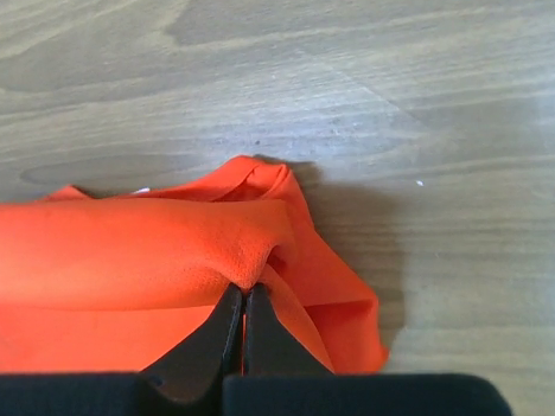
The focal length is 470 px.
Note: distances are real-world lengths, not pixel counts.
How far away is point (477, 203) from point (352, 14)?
10.1 centimetres

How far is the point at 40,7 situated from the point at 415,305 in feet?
0.93

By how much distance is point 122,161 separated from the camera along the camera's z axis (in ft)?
0.93

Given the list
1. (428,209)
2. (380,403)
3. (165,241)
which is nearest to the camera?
(380,403)

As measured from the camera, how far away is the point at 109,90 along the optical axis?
0.914ft

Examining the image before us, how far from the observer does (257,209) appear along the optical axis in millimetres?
175

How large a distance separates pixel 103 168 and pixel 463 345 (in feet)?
0.75

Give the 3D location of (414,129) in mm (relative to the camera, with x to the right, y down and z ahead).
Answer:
(61, -35, 211)

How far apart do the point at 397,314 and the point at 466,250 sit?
4.6 cm

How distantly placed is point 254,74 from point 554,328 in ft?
0.60

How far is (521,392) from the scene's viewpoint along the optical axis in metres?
0.21

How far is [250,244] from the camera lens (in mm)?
151

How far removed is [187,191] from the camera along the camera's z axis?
25.3 centimetres

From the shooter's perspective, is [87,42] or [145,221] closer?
[145,221]

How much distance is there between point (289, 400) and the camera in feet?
0.11

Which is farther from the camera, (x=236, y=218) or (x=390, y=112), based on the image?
(x=390, y=112)

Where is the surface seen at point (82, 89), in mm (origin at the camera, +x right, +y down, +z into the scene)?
(-121, -73, 287)

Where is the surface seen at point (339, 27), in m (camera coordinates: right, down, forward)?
(0.028, -0.082, 0.218)

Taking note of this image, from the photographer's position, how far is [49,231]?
0.20m

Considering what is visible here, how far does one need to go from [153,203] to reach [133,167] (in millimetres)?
102

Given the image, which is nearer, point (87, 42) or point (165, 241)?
point (165, 241)

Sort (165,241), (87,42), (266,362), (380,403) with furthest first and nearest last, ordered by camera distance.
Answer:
(87,42)
(165,241)
(266,362)
(380,403)

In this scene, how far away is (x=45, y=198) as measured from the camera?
314 mm
